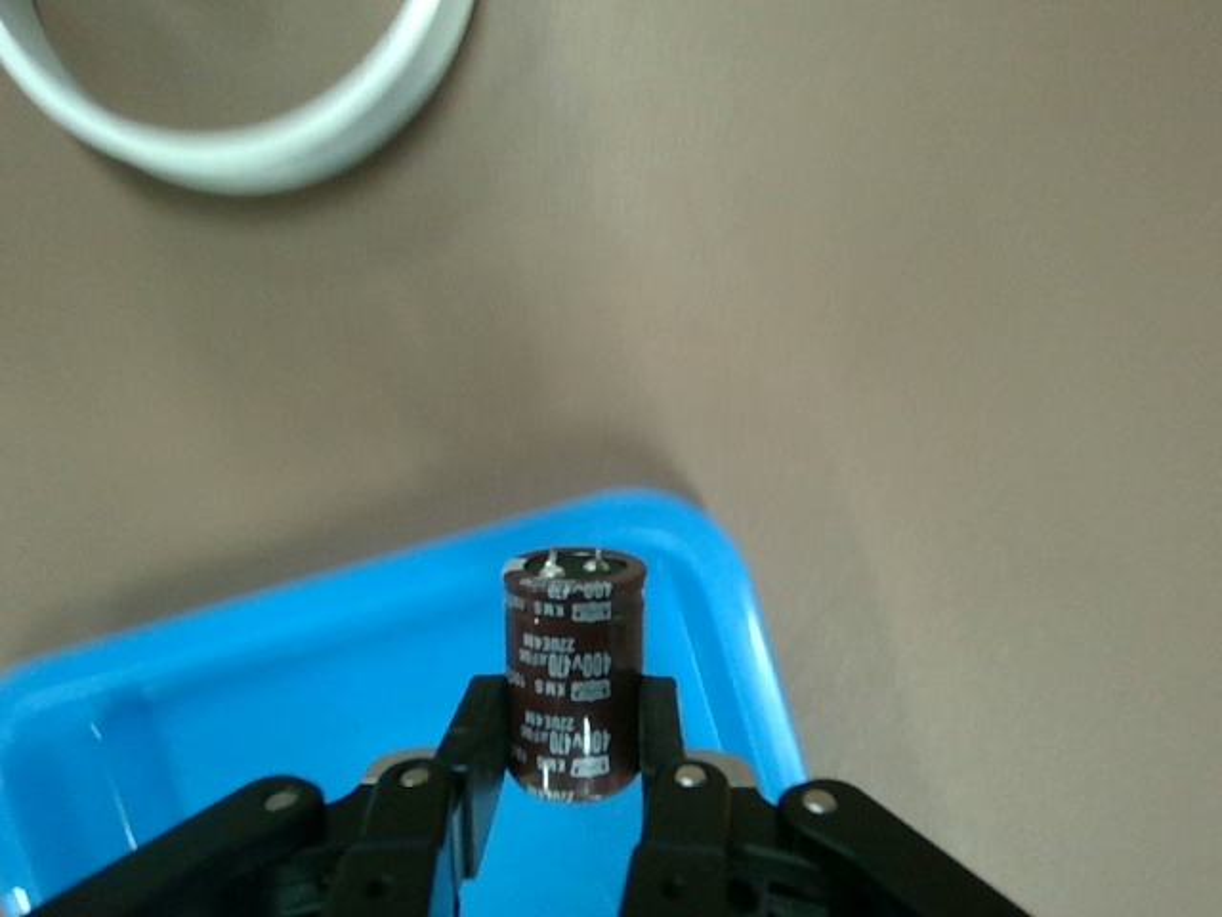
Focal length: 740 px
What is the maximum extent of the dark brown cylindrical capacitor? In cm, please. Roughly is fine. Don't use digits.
Five centimetres.
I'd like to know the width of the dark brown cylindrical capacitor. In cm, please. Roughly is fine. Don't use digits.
Three centimetres.
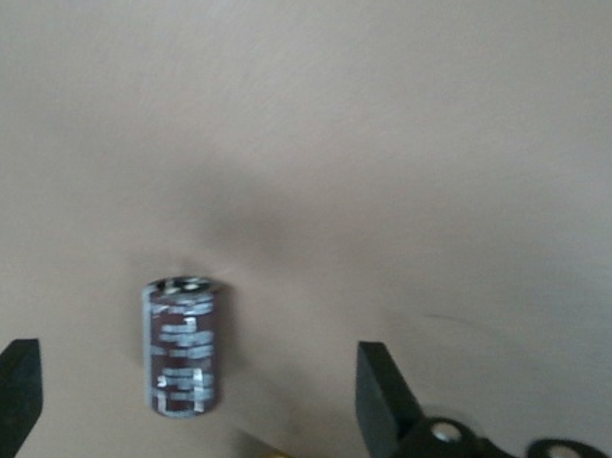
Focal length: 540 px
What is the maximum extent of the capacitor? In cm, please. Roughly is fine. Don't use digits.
Five centimetres.
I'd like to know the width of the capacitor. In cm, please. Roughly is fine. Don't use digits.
Three centimetres.
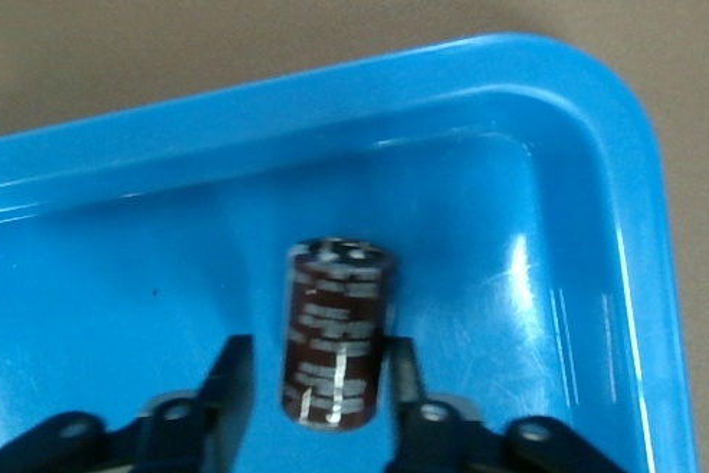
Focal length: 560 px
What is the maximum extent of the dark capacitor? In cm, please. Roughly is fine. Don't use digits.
Five centimetres.
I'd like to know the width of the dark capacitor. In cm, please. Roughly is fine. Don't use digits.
Three centimetres.
